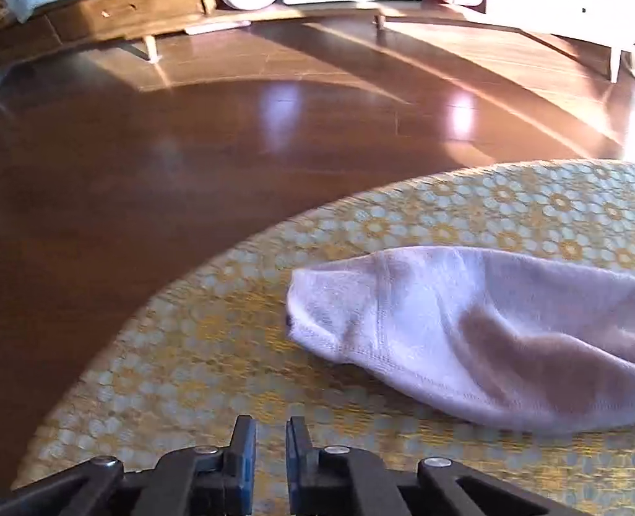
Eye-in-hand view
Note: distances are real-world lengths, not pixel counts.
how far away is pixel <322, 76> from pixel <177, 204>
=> 602mm
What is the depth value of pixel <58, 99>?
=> 1478mm
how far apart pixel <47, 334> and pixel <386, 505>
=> 978mm
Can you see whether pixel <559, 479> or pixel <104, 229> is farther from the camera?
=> Pixel <104, 229>
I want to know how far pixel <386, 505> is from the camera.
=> 72mm
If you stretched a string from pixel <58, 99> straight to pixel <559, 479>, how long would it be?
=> 1830mm
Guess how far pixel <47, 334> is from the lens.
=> 851mm
